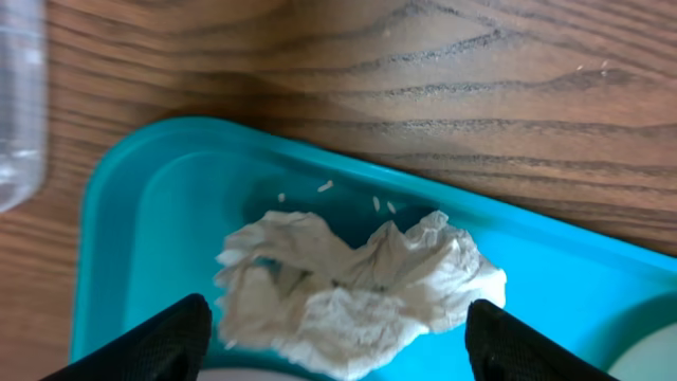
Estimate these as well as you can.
<question>How far does the teal tray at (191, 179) sit from the gripper fingertips (centimeters)?</question>
<answer>8.2</answer>
